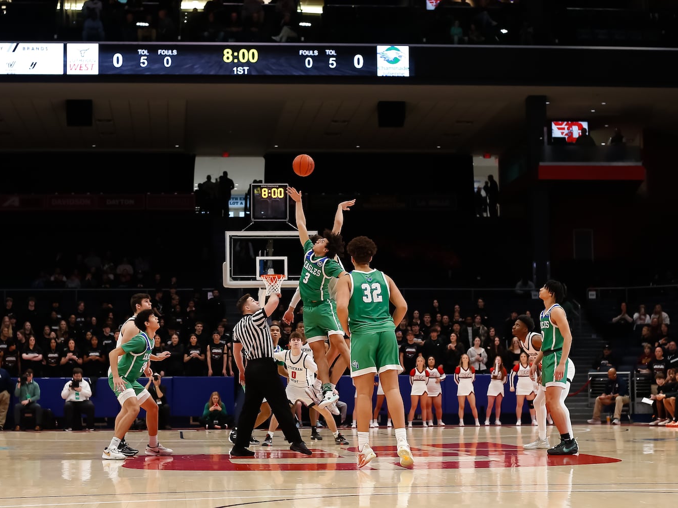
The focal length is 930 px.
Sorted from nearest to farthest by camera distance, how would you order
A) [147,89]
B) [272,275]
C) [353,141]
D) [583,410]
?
[272,275] → [583,410] → [147,89] → [353,141]

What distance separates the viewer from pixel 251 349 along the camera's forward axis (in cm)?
1050

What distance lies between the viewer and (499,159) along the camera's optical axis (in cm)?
3811

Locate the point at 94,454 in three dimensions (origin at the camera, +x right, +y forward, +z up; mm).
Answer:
(-3103, 11745, -2551)

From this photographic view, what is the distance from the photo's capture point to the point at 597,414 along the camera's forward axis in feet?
72.4

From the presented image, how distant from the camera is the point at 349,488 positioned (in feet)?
24.7

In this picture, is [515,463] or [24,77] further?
[24,77]

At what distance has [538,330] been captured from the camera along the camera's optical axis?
84.5ft

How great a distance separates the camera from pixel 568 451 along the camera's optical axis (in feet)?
35.1

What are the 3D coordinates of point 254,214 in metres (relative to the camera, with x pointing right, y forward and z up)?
(-1.73, 18.97, 0.81)

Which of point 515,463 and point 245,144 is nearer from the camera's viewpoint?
point 515,463

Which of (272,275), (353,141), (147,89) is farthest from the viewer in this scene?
(353,141)

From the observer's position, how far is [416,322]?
79.4ft

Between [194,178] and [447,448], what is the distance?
28289 mm

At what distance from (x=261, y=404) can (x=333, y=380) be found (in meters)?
2.09

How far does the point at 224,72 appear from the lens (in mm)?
26729

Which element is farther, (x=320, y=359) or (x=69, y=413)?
(x=69, y=413)

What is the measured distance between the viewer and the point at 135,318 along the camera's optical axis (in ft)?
35.8

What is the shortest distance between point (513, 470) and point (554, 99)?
22389 mm

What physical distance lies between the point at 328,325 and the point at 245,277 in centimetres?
762

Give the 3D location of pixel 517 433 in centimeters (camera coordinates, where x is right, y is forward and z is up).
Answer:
(325, 1693, -326)

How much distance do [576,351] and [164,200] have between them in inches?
631

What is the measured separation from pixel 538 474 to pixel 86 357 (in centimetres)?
1533
